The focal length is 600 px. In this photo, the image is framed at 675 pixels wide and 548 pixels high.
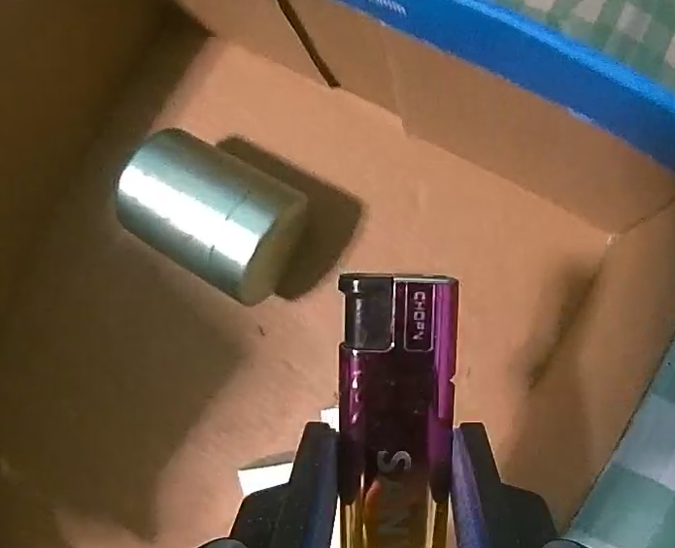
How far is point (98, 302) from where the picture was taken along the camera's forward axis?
24.7 cm

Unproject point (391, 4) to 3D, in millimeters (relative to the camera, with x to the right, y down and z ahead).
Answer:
(12, -63, 130)

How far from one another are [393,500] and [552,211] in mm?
142

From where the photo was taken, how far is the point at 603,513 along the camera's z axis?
198mm

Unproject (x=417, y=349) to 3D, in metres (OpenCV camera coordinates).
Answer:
(0.014, 0.014, 0.108)

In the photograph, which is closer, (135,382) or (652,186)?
(652,186)

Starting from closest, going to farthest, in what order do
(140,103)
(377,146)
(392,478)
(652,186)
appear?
1. (392,478)
2. (652,186)
3. (377,146)
4. (140,103)

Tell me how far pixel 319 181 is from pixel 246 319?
0.061m

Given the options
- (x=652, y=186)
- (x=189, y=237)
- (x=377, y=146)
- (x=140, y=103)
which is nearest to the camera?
(x=652, y=186)

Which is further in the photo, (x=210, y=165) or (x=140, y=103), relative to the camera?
(x=140, y=103)

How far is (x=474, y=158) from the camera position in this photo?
0.704ft

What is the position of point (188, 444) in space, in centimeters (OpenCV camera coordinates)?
(-6.1, 6.9, 23.3)

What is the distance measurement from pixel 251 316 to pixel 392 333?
0.132 meters

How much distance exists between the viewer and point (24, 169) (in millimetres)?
229

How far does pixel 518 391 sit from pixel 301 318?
0.281ft

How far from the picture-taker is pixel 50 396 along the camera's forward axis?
24.9 cm

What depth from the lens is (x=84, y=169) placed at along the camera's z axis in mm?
256

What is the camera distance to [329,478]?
102 mm

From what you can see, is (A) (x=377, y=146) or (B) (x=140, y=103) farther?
(B) (x=140, y=103)

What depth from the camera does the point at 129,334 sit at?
0.796ft

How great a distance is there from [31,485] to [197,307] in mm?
126

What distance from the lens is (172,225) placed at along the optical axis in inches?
7.81

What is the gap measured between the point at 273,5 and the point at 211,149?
0.058 metres
